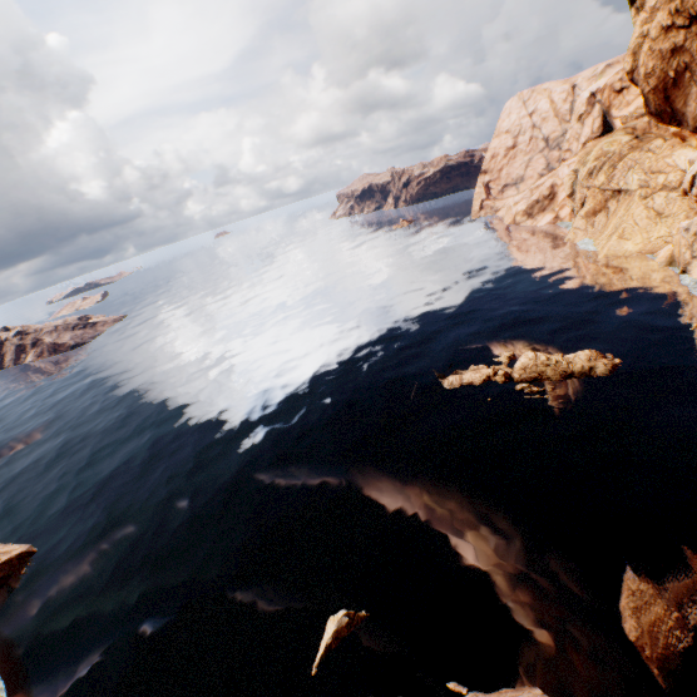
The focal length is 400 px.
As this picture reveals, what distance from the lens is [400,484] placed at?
3399 cm

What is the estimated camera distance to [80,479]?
52.5 m

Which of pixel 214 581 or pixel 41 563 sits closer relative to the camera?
pixel 214 581

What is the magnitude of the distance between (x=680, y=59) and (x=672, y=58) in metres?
0.32

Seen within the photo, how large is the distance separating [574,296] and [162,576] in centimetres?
5809

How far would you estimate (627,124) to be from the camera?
73160 mm

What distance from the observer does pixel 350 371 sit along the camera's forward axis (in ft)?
183

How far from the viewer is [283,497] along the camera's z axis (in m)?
37.4

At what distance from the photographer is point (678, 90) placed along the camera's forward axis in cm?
1734

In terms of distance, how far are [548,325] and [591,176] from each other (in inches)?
1611

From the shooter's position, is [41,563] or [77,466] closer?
[41,563]

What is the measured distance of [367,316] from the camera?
72926mm

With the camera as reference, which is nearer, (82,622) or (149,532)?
(82,622)

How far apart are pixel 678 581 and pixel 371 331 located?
50.0m

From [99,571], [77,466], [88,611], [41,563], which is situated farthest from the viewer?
[77,466]

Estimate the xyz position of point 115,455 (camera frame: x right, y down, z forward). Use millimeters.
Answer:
(-31287, 14617, 55357)

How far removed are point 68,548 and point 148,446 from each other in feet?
50.8

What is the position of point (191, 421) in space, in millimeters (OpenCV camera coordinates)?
(-22012, 10454, 57347)

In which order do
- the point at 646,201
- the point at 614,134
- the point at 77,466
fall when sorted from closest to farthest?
the point at 77,466, the point at 646,201, the point at 614,134

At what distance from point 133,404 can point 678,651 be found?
7419cm

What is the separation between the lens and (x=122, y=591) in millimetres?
33454

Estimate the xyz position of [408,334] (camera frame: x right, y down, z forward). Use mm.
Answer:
(9230, -2096, 60978)

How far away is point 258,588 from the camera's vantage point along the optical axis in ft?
96.3
